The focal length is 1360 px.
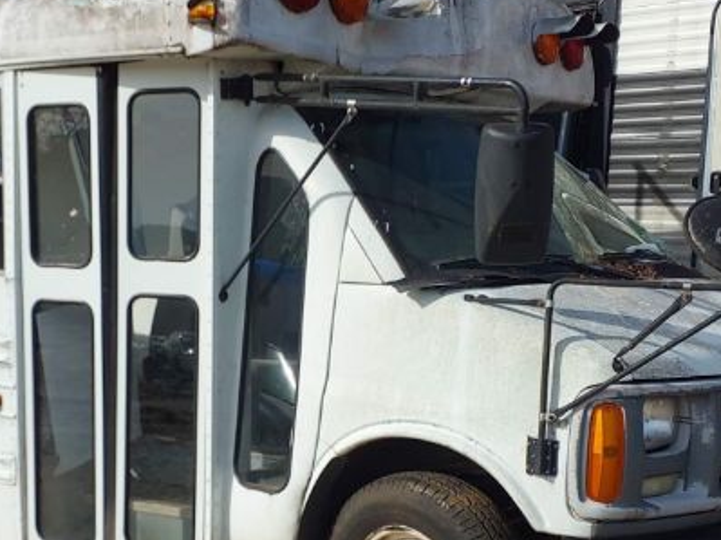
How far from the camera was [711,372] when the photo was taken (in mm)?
4419

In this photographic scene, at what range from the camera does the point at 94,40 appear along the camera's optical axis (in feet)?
16.8

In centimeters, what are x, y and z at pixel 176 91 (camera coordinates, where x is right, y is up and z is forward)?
(-69, 66, 507)

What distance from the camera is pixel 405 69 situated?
5.29 meters

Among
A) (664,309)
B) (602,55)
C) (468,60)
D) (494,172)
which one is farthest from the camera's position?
(602,55)

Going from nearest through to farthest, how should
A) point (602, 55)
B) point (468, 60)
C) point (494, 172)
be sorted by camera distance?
point (494, 172)
point (468, 60)
point (602, 55)

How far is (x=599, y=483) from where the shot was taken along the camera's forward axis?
4.16 meters

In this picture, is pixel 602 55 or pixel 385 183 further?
pixel 602 55

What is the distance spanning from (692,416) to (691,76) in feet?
14.1

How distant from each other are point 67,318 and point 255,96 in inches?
46.5

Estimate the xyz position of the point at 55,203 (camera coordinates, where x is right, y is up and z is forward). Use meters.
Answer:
(-1.22, 0.27, 5.38)

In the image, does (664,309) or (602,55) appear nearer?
(664,309)

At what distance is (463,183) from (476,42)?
0.79 m

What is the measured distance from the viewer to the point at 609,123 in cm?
858

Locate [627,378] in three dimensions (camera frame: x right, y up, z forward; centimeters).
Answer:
(81, -33, 418)

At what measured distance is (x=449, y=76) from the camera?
18.0 ft

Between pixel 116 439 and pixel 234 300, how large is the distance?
29.3 inches

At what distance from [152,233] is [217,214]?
12.9 inches

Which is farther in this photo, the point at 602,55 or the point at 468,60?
the point at 602,55

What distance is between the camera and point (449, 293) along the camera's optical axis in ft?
15.1

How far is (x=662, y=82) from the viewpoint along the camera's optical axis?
8410 mm

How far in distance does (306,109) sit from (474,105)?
675 mm

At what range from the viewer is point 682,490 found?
4356 mm
